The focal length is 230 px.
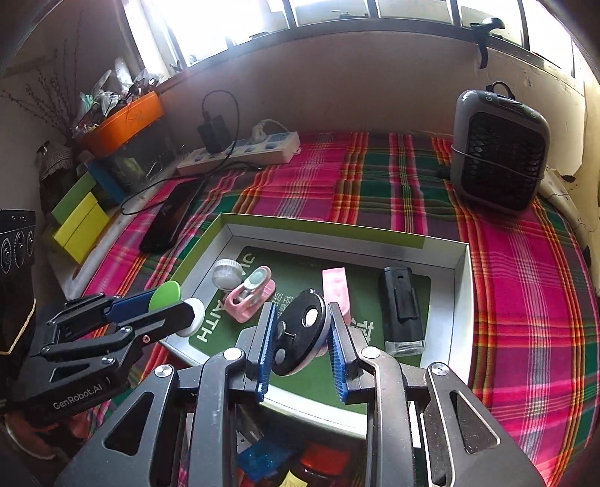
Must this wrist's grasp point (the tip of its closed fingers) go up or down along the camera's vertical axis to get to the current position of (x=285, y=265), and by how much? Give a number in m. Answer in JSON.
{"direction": "up", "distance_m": 0.024}

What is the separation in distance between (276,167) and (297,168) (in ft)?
0.130

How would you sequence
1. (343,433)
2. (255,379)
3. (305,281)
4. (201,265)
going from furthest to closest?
(201,265)
(305,281)
(343,433)
(255,379)

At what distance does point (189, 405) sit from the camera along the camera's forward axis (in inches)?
2.53

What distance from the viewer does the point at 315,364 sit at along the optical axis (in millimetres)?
152

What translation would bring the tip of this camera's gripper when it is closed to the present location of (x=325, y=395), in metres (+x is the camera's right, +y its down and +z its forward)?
(0.017, 0.063, 0.007)

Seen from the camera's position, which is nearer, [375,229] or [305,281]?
[375,229]

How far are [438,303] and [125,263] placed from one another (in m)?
0.411

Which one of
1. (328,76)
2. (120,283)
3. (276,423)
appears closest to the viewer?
(276,423)

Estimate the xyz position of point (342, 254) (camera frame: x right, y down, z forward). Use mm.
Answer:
(39, 3, 205)

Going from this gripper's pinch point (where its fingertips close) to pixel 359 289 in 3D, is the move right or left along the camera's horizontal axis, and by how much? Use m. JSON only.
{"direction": "right", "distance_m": 0.049}

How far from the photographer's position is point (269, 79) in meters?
0.344

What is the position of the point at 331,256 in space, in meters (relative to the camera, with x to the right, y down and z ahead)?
(0.030, 0.004, 0.208)

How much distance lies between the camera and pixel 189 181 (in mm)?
378

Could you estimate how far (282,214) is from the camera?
0.268 meters

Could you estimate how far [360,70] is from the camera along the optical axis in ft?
0.929

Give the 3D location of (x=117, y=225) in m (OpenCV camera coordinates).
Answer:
(-0.398, -0.057, 0.393)

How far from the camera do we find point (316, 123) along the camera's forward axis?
0.389 m

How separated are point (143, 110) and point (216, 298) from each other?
505mm

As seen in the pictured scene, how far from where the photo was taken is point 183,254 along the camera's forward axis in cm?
25.9

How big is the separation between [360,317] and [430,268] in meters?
0.076

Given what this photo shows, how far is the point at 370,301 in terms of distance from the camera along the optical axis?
0.174m

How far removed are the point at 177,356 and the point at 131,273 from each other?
20.9cm

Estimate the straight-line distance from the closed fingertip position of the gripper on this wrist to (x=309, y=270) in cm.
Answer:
8.0

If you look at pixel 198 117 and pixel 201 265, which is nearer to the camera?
pixel 201 265

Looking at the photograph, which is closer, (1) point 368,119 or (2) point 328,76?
(2) point 328,76

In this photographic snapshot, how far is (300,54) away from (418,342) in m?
0.439
